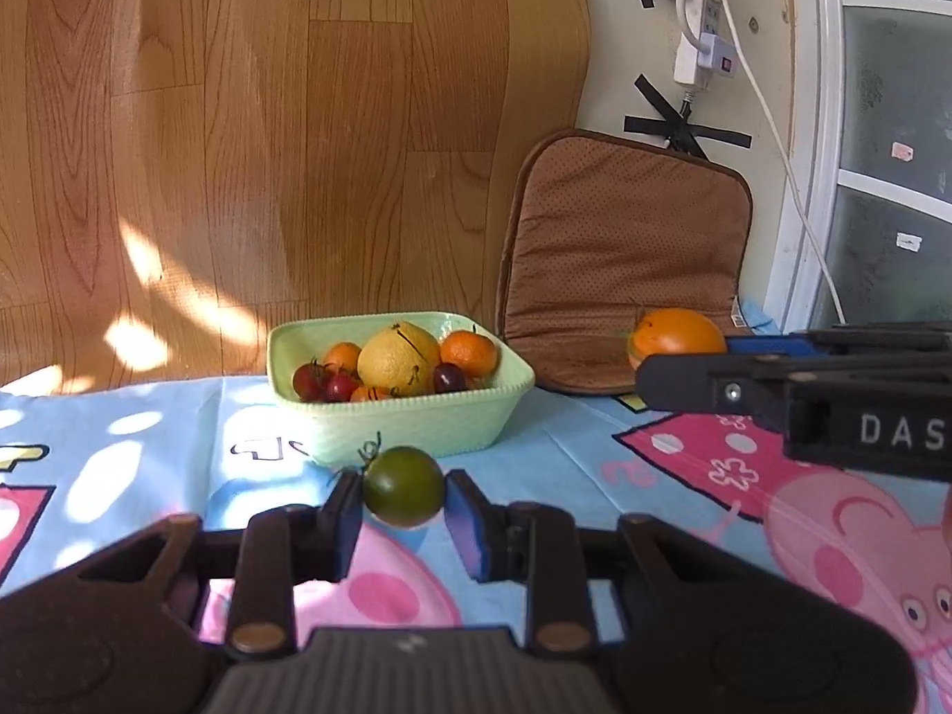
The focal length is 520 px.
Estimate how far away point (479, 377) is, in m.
0.379
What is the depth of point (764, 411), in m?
0.112
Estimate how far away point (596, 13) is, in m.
0.436
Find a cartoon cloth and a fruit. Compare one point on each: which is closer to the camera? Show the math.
Cartoon cloth: pixel (30, 467), depth: about 29.6 cm
Fruit: pixel (403, 479), depth: about 14.8 cm
Comparison: 14.8 < 29.6
Closer: fruit
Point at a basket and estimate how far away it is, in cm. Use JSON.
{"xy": [442, 423], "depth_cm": 32.2}
